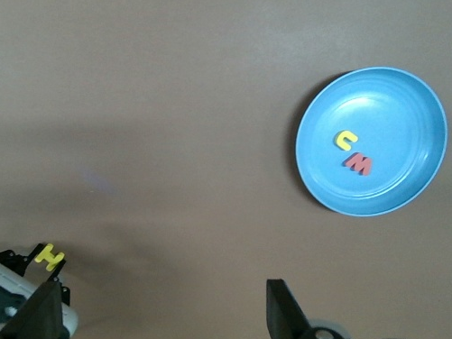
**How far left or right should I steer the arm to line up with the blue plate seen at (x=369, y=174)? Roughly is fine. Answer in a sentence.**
The left-right offset of the blue plate seen at (x=369, y=174) with respect to the end effector is 26 centimeters right.

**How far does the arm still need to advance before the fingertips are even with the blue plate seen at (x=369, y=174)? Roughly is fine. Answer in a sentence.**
Ignoring sideways offset, the blue plate seen at (x=369, y=174) is ahead of the fingertips along the approach axis by 31 centimeters.

